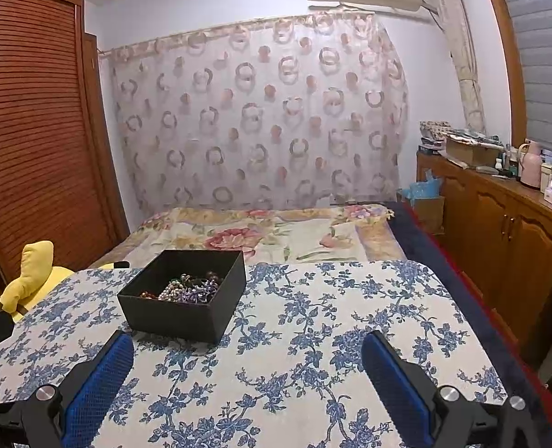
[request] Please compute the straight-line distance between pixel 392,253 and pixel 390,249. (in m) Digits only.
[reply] 0.03
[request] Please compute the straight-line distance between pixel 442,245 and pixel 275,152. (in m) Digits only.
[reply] 1.41
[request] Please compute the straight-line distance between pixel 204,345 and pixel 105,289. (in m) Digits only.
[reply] 0.25
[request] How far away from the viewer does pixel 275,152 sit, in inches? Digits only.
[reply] 84
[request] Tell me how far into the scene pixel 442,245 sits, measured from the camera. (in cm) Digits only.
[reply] 173
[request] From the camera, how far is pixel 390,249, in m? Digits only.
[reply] 1.06
